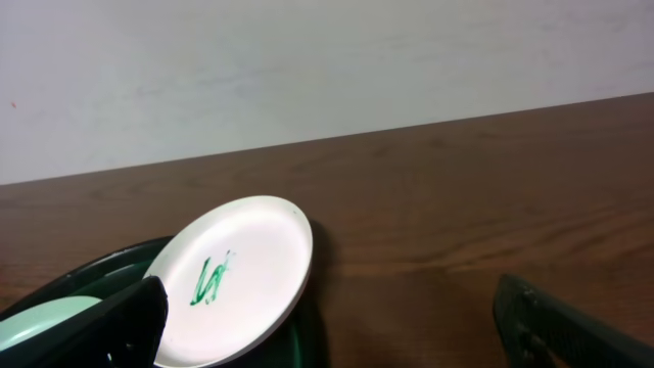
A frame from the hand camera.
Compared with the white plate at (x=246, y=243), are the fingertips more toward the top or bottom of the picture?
bottom
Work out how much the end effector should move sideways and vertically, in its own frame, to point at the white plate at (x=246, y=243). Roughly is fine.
left: 3 inches and down: 6 inches
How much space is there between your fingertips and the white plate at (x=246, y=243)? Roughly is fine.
11 inches
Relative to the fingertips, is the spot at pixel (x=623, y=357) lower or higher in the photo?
lower
